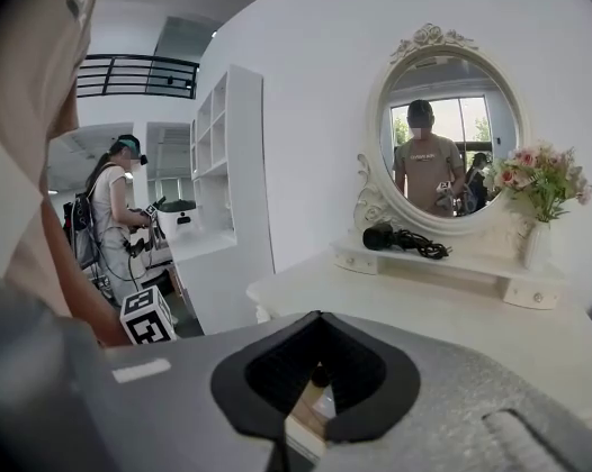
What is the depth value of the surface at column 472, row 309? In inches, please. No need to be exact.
10 inches.

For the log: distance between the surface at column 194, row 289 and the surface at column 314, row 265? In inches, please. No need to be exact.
27 inches.

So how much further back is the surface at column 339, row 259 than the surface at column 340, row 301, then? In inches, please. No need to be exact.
7 inches.

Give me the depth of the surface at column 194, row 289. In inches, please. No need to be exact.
34 inches.

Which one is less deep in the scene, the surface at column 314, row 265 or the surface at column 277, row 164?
The surface at column 314, row 265.

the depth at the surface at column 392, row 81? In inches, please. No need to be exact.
16 inches.

